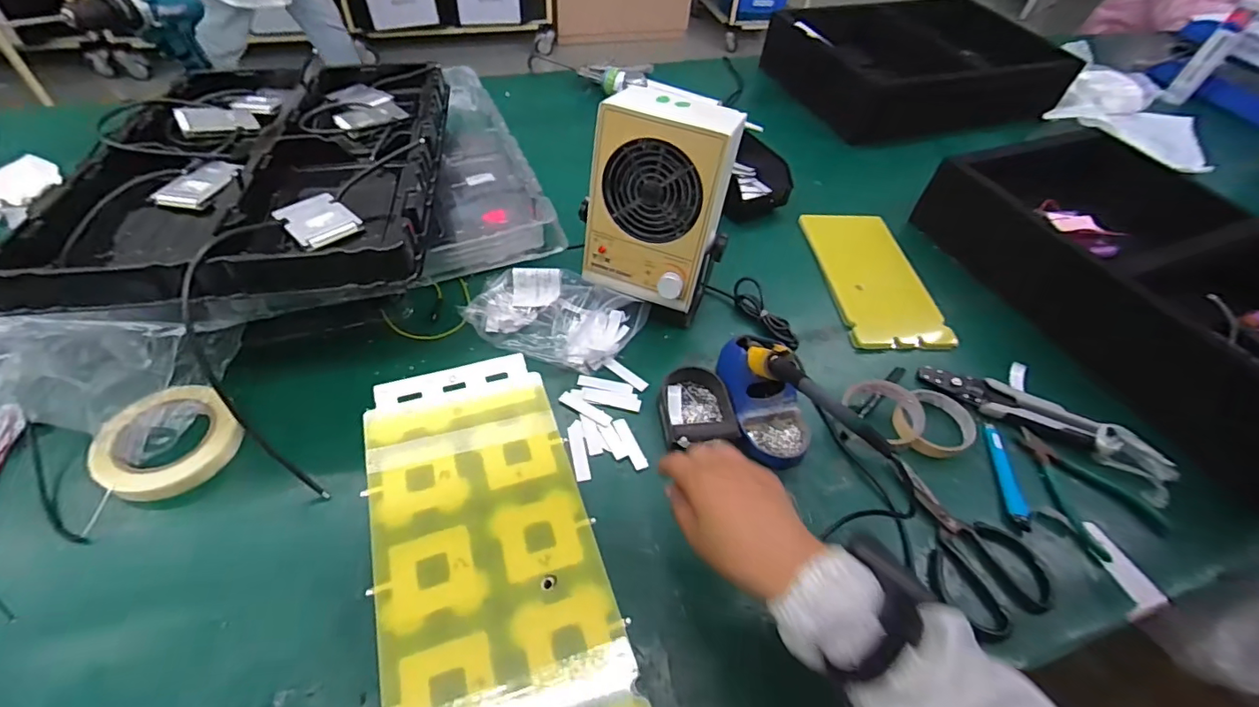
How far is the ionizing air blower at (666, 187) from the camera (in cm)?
63.4
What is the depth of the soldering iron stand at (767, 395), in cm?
58.4
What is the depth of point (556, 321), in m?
0.634
